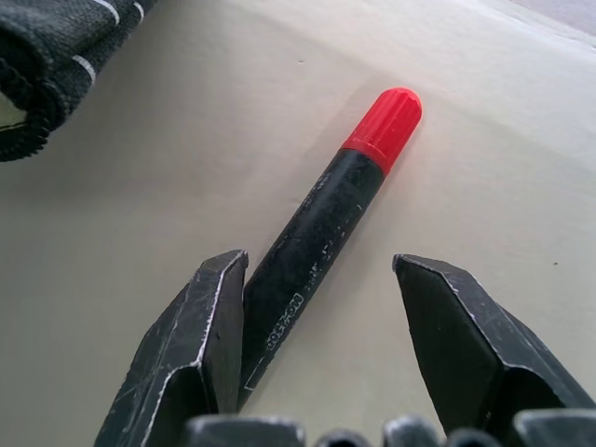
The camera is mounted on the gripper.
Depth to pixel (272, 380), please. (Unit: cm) 10.8 centimeters from the camera.
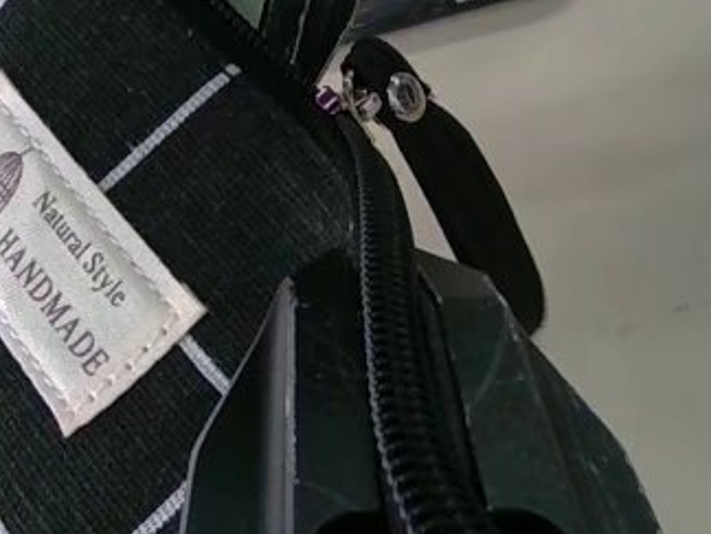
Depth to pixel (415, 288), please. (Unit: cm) 8.1 centimeters from the camera.
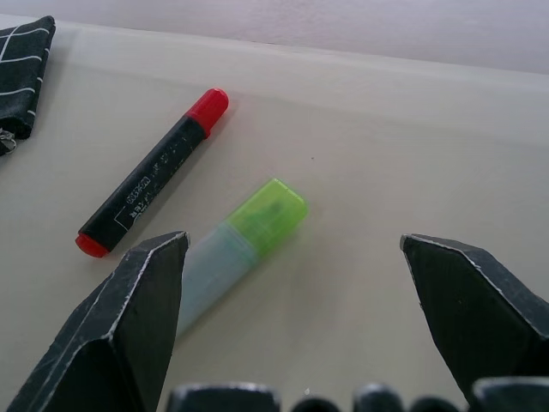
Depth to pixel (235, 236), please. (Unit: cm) 16.2 centimeters from the camera.
